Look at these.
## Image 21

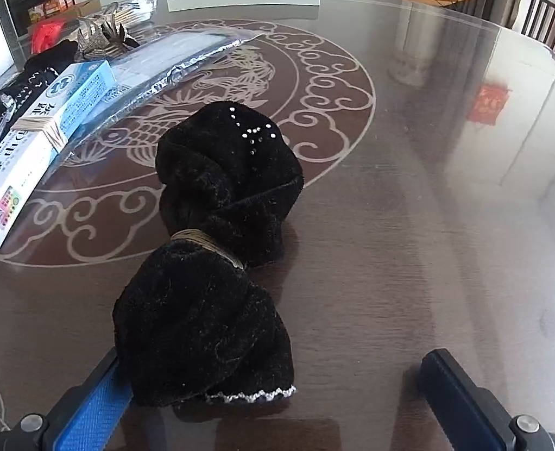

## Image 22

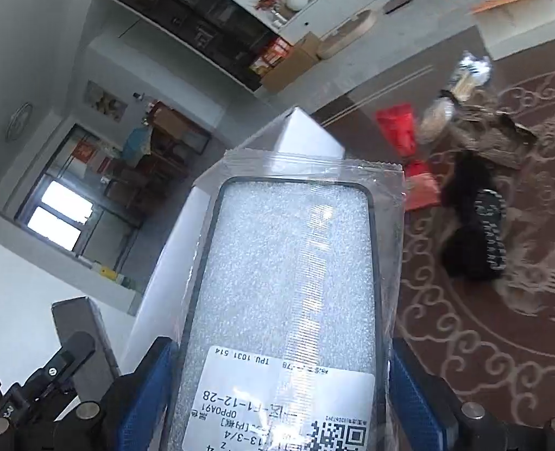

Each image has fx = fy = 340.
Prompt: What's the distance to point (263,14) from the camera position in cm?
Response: About 277.5 cm

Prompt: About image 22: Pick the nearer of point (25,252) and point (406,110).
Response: Point (406,110)

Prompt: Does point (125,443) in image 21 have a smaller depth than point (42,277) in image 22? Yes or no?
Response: Yes

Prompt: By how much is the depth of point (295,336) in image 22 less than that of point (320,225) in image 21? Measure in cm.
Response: 3.8 cm

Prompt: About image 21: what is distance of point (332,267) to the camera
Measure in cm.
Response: About 13.4 cm

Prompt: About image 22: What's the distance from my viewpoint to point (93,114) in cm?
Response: About 478.7 cm

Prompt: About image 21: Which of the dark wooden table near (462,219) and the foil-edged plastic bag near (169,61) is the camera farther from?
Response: The foil-edged plastic bag

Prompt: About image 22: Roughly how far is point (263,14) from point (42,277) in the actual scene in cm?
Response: About 292.3 cm

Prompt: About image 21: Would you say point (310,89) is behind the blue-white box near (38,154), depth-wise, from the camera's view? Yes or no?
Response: Yes

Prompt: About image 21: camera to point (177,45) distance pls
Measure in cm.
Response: About 25.3 cm

